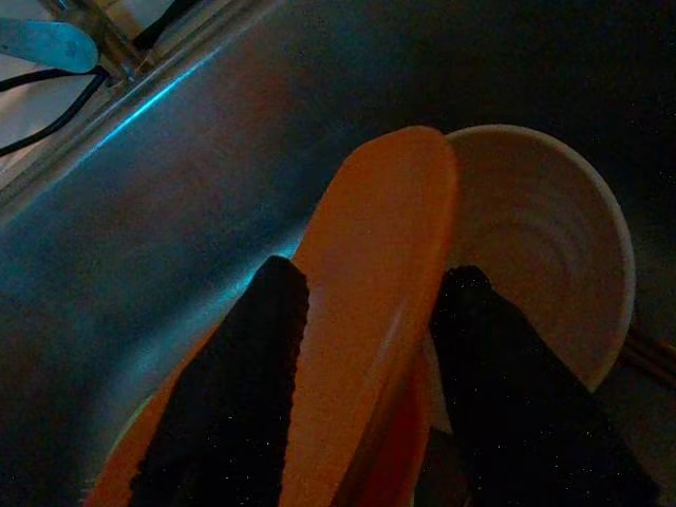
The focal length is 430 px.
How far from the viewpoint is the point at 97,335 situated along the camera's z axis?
0.33 metres

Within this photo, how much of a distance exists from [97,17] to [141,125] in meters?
0.07

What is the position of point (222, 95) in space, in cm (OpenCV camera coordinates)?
(-7.7, -10.1, 28.4)

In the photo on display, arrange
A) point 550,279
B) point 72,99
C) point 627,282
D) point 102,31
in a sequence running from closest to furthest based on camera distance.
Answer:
point 627,282
point 550,279
point 102,31
point 72,99

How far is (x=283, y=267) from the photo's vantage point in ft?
0.31

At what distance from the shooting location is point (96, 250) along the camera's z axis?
1.016 feet

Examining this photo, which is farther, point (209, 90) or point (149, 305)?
point (149, 305)

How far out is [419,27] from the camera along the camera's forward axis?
0.865ft

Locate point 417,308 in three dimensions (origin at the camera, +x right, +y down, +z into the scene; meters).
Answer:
(0.016, 0.013, 0.087)

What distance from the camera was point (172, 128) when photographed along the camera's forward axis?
286 millimetres

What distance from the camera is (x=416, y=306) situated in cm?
8.7

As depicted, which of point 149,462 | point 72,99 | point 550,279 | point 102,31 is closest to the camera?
point 149,462

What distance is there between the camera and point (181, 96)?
28.0cm

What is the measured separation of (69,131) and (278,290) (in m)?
0.29

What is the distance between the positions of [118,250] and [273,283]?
0.897 ft

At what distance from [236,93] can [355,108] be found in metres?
0.08

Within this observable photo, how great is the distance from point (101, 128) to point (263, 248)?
0.14 meters

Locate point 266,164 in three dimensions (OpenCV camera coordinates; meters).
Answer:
(-0.053, -0.061, 0.315)

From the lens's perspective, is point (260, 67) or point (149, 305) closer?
point (260, 67)

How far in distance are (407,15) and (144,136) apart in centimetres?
18.9

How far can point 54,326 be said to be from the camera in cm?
31.7

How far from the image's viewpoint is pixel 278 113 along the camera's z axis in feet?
0.97

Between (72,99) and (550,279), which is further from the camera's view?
(72,99)
